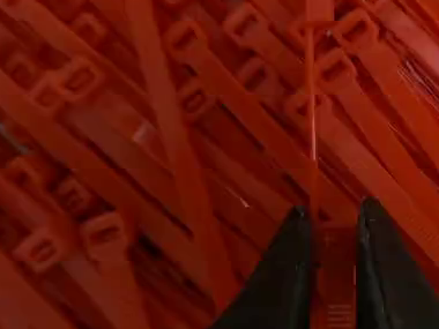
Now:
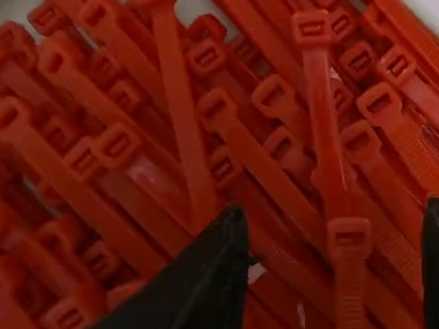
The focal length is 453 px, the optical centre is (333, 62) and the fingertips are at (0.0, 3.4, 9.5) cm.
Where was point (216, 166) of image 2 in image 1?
[188, 98]
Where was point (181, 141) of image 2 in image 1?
[148, 74]
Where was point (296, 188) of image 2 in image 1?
[272, 120]
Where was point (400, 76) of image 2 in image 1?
[376, 3]
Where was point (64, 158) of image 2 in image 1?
[28, 94]
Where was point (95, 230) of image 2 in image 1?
[65, 165]
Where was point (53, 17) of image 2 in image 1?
out of view
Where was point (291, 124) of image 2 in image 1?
[265, 54]
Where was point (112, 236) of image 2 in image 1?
[85, 172]
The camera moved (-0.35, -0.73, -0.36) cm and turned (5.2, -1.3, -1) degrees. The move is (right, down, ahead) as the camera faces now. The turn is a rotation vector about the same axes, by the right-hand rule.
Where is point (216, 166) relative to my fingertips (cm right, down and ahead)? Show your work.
In image 1: (188, 98)
Lens distortion: small
Without the rotation = (188, 98) rotated by (-5.2, 1.3, 1) degrees = (197, 137)
Disparity in y = 137 - 166 = -29 px
Pixels from centre = 137 - 62 = 75 px
Depth = (focal length * move down - pixels from centre * move ahead) / disparity = (453 * (-0.73) - 75 * (-0.36)) / (-29) = (-330.69 - (-27)) / (-29) = -303.69 / (-29) = 10.5 cm
Right of the camera = (x - centre x) * depth / focal length = (216 - 333) * 10.5 / 453 = -2.7 cm
Down from the camera = (y - centre y) * depth / focal length = (166 - 62) * 10.5 / 453 = 2.4 cm
From the fingertips = (right, down, depth) - fingertips = (-2.7, 2.4, 10.5) - (0.0, 3.4, 9.5) = (-2.7, -1.0, 1.0) cm
Would the fingertips close on that exact spot? maybe
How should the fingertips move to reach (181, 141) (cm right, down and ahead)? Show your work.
In image 1: (148, 74)
Lens distortion: small
Without the rotation = (148, 74) rotated by (-5.2, 1.3, 1) degrees = (158, 112)
Disparity in y = 112 - 141 = -29 px
Pixels from centre = 112 - 62 = 50 px
Depth = (focal length * move down - pixels from centre * move ahead) / disparity = (453 * (-0.73) - 50 * (-0.36)) / (-29) = (-330.69 - (-18)) / (-29) = -312.69 / (-29) = 10.8 cm
Right of the camera = (x - centre x) * depth / focal length = (181 - 333) * 10.8 / 453 = -3.6 cm
Down from the camera = (y - centre y) * depth / focal length = (141 - 62) * 10.8 / 453 = 1.9 cm
From the fingertips = (right, down, depth) - fingertips = (-3.6, 1.9, 10.8) - (0.0, 3.4, 9.5) = (-3.6, -1.5, 1.3) cm
Would the fingertips close on that exact spot? no
